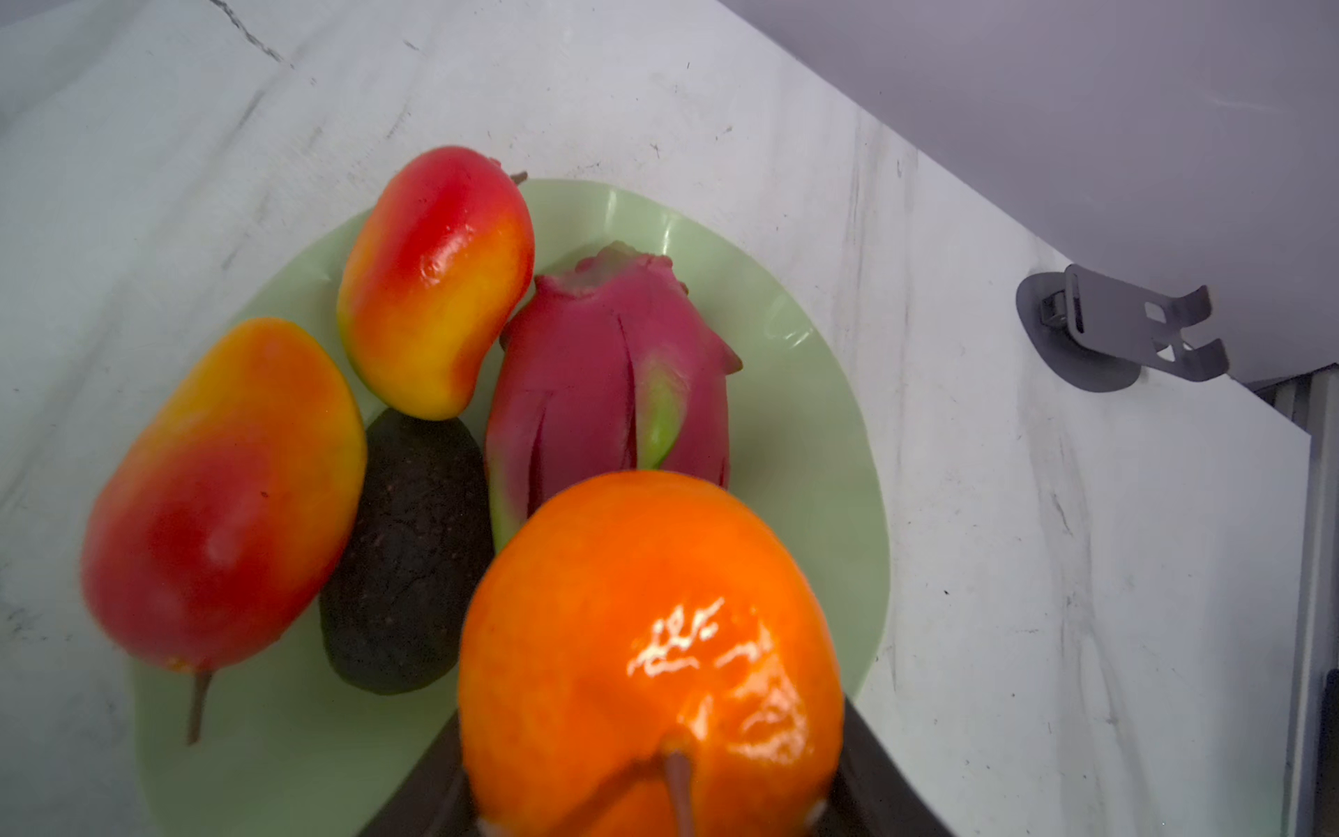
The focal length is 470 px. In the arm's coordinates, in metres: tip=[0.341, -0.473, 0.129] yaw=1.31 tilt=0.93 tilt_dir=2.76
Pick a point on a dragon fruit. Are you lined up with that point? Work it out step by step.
Dragon fruit: pixel (609, 377)
Going straight down, the gripper lands at: (656, 684)
Gap right in the image ≈ -0.012 m
Gap up in the image ≈ 0.075 m
Image right, in the arm's axes = (cos(yaw), sin(yaw)) = (cos(1.31), sin(1.31)) = (0.258, 0.966)
Image up, in the arm's axes = (-sin(yaw), cos(yaw)) = (-0.966, 0.258)
Move = gap right × image right + gap up × image up = -0.012 × (0.258, 0.966) + 0.075 × (-0.966, 0.258) = (-0.076, 0.008) m
Goal = tip + move = (0.341, -0.473) + (-0.076, 0.008) = (0.265, -0.465) m
Length of the move = √((-0.076)² + 0.008²) = 0.076 m
Lined up (within 0.02 m)? 0.076 ≥ 0.02, so no
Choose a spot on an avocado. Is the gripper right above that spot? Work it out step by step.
Avocado: pixel (410, 552)
Going straight down, the gripper lands at: (656, 684)
Gap right in the image ≈ -0.068 m
Gap up in the image ≈ 0.033 m
Image right, in the arm's axes = (cos(yaw), sin(yaw)) = (cos(1.31), sin(1.31)) = (0.258, 0.966)
Image up, in the arm's axes = (-sin(yaw), cos(yaw)) = (-0.966, 0.258)
Move = gap right × image right + gap up × image up = -0.068 × (0.258, 0.966) + 0.033 × (-0.966, 0.258) = (-0.049, -0.057) m
Goal = tip + move = (0.341, -0.473) + (-0.049, -0.057) = (0.292, -0.530) m
Length of the move = √((-0.049)² + (-0.057)²) = 0.075 m
Lined up (within 0.02 m)? 0.075 ≥ 0.02, so no
